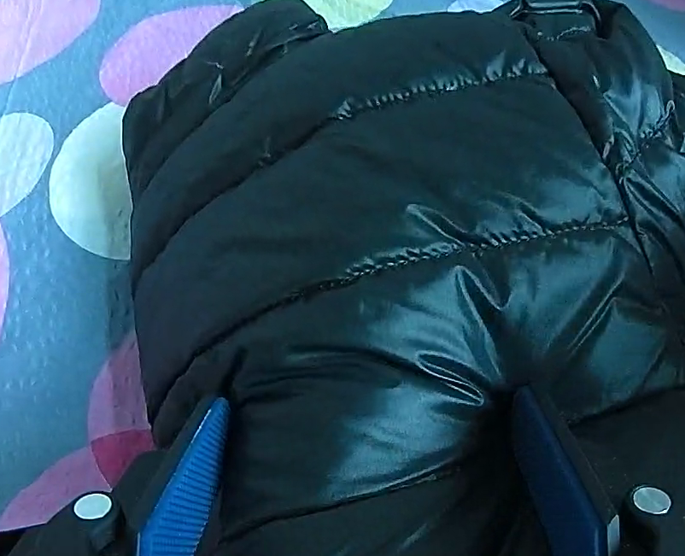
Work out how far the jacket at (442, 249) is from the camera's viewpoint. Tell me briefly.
Somewhere near 11.3cm.
